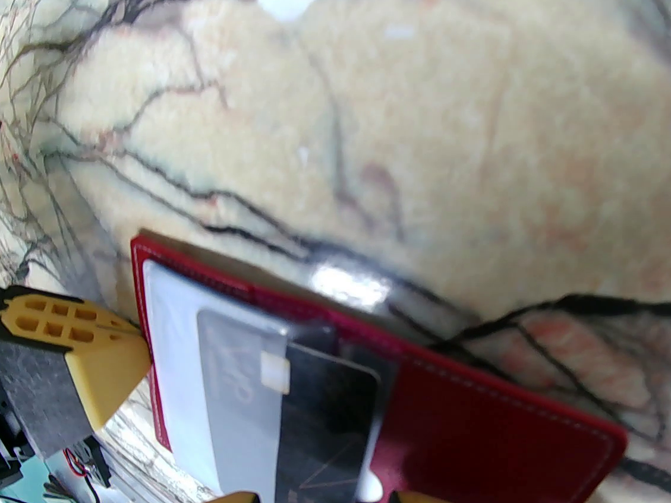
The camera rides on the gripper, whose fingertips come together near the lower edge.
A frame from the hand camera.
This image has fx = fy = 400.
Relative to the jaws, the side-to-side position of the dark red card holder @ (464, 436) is 29mm right.
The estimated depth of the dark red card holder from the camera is 82mm.
